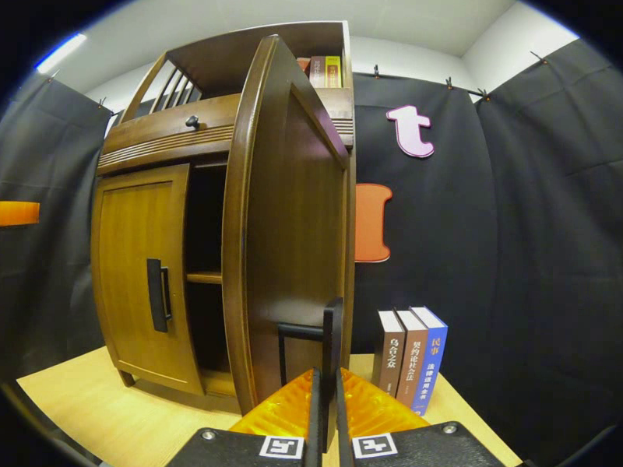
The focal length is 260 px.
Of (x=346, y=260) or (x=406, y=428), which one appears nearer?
(x=406, y=428)

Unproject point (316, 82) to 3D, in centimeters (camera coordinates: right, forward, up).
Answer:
(1.0, 56.4, 46.6)

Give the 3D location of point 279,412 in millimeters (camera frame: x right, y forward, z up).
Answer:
(-15, 80, -86)

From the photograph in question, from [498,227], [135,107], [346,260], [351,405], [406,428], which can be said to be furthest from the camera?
[498,227]

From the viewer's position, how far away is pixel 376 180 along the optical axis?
92.0cm

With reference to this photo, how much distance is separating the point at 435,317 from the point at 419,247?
1.554 ft

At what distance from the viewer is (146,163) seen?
39.2 centimetres

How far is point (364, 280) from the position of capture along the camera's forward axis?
2.978 feet

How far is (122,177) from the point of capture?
41.0cm

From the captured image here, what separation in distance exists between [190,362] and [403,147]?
104.6 cm

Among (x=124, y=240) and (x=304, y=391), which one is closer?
(x=304, y=391)

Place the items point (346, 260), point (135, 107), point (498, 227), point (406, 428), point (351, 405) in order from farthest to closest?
point (498, 227) > point (135, 107) > point (346, 260) > point (351, 405) > point (406, 428)

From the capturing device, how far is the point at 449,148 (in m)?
0.885

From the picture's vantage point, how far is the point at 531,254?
0.652 metres

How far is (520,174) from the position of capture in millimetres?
709

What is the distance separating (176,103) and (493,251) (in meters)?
1.388

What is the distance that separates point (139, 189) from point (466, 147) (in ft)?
3.800

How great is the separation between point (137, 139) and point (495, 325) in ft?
4.508

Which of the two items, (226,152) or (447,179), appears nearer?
(226,152)

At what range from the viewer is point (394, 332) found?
0.397m

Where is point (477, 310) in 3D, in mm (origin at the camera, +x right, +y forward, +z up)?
(685, 815, -347)

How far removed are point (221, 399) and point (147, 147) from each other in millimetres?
679

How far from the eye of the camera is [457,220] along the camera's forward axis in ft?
2.829
